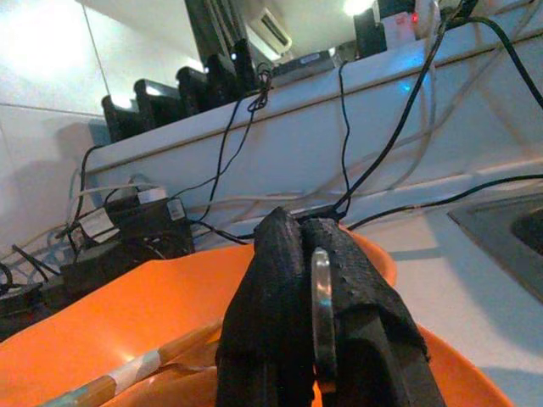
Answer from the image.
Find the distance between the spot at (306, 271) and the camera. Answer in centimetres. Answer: 6.8
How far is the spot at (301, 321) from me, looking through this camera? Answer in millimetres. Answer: 60
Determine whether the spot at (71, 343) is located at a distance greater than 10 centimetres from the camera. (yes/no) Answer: yes
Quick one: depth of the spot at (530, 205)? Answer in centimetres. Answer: 40.4
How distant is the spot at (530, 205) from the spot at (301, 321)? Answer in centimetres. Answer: 45.7
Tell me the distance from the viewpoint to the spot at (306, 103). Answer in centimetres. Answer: 53.2
